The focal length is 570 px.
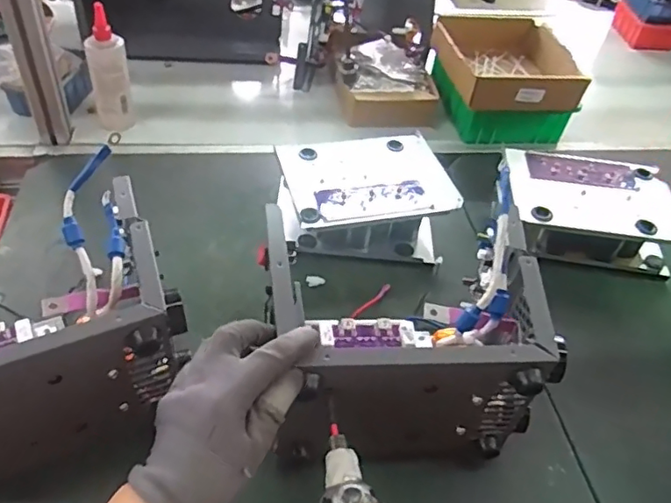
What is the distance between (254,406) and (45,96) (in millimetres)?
594

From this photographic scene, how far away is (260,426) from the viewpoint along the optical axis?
373mm

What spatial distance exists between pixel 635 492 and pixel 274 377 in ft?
1.220

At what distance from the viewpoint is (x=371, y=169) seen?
2.347 ft

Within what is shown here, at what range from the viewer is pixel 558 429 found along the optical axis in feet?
1.813

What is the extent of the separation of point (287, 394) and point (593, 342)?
0.379 m

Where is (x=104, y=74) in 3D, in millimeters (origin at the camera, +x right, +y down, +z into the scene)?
(-325, -249, 781)

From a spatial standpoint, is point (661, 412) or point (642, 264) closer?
point (661, 412)

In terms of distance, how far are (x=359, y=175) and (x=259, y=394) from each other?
38.2 cm

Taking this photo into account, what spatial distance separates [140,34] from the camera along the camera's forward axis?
983mm

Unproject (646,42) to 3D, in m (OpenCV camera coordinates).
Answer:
(0.632, -0.427, 1.204)

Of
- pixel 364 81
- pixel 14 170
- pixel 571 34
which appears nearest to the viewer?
pixel 14 170

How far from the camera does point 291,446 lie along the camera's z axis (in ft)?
1.667

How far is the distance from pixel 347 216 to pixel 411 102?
0.318 meters

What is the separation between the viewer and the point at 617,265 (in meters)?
0.724

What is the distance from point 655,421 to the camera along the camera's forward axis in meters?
0.588

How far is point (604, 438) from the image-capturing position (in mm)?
565

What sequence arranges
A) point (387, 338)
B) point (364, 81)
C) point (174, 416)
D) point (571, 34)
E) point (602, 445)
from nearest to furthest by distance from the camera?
1. point (174, 416)
2. point (387, 338)
3. point (602, 445)
4. point (364, 81)
5. point (571, 34)

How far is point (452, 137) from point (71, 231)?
2.116 ft

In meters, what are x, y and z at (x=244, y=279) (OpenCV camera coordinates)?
(-0.107, 0.033, 0.656)

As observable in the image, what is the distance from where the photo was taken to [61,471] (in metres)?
0.485

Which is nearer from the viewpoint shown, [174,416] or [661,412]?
[174,416]

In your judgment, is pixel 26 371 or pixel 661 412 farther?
pixel 661 412
